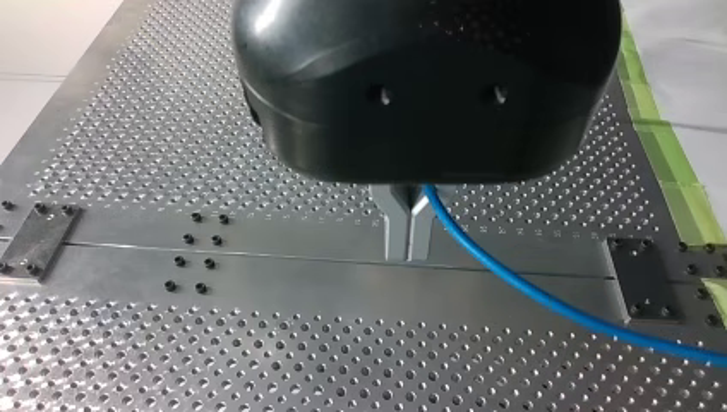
how far the spot at x=448, y=193 from the spot at x=191, y=35
In cm, please. Number only. Answer: 49.9
Where along the depth axis is the spot at x=191, y=35, counting from the camera? In cm, please. Number only. Answer: 81.8
Let me know the depth of the spot at x=659, y=143. In cm, please. Number only. Answer: 67.3
What is the distance between the camera and the spot at x=619, y=359? In cm, please. Number only. Answer: 47.8
Compute the depth of the spot at x=448, y=193 in camera coordinates. In cm, please. Number only. Answer: 60.9
The spot at x=302, y=244 is how far from the camera? In cm, please. Number only. Answer: 55.5
How far back from the lens is the spot at x=624, y=275? In cm, please. Number only. Answer: 53.3
i need the depth for the spot at x=213, y=299
In cm, please. Number only. Answer: 50.9
